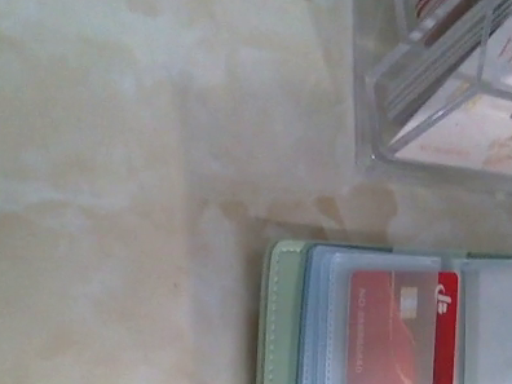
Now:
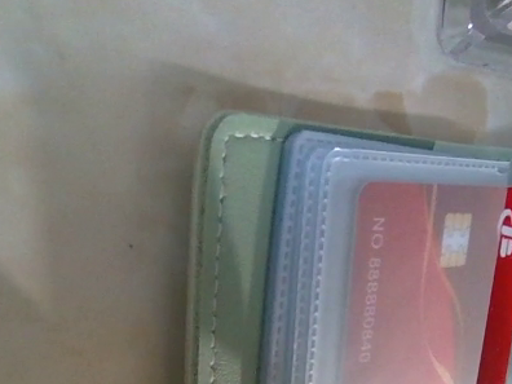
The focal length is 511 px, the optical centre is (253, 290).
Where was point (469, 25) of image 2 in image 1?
[372, 156]
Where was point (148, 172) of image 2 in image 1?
[184, 245]
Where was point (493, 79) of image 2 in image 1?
[398, 185]
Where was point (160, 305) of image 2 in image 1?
[191, 320]
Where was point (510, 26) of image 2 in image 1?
[396, 156]
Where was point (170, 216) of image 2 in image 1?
[196, 269]
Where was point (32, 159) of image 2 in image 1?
[127, 239]
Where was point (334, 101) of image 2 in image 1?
[290, 203]
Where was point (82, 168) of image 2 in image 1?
[151, 243]
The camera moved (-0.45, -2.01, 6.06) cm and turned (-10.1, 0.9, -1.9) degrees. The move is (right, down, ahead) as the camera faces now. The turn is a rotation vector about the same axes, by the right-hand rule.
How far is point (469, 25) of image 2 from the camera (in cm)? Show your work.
In image 1: (372, 156)
Lens distortion: small
Without the rotation = (372, 156) rotated by (10.1, -0.9, 1.9) degrees = (377, 59)
Parallax in x = 377 - 469 = -92 px
Pixels from centre = 377 - 253 = 124 px
Depth = (focal length · move right - pixels from centre · move ahead) / parallax = (511 · (-0.45) - 124 · 6.06) / (-92) = (-229.95 - 751.44) / (-92) = -981.39 / (-92) = 10.7 cm
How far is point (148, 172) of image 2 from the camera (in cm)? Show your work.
In image 1: (184, 245)
Lens distortion: small
Without the rotation = (184, 245) rotated by (10.1, -0.9, 1.9) degrees = (177, 149)
Parallax in x = 177 - 148 = 29 px
Pixels from centre = 177 - 253 = -76 px
Depth = (focal length · move right - pixels from centre · move ahead) / parallax = (511 · (-0.45) - (-76) · 6.06) / 29 = (-229.95 - (-460.56)) / 29 = 230.61 / 29 = 8.0 cm
